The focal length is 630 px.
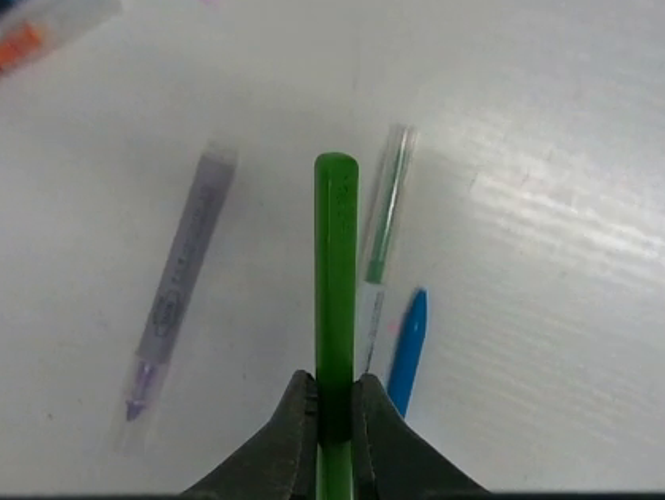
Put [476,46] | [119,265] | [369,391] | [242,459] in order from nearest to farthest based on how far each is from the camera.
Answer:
[242,459] < [369,391] < [476,46] < [119,265]

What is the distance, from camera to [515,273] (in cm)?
20.8

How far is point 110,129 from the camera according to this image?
0.732ft

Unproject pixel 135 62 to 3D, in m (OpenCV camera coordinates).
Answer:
(-0.068, -0.064, 0.219)

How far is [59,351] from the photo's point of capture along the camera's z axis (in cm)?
23.4

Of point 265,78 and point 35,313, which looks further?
point 35,313

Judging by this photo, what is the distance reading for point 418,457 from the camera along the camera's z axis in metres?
0.090

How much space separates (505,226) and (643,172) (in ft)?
0.153

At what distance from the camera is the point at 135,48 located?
219mm

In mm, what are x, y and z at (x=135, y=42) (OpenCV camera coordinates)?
(-67, -71, 219)

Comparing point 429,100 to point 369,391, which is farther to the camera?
point 429,100

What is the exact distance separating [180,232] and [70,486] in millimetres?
111

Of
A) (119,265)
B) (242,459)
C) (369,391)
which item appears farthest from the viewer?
(119,265)

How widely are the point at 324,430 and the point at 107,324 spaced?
0.131m

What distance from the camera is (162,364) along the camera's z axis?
0.229 meters

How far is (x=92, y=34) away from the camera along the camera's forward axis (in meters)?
0.220

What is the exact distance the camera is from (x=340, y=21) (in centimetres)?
20.9

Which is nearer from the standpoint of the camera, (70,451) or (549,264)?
(549,264)

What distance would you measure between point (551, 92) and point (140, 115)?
0.454 feet

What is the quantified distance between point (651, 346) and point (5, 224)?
0.233m

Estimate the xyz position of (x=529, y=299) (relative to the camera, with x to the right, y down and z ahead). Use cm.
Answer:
(6.6, 1.7, 20.8)

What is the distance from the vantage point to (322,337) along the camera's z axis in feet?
0.405

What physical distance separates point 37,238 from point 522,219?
0.173 metres
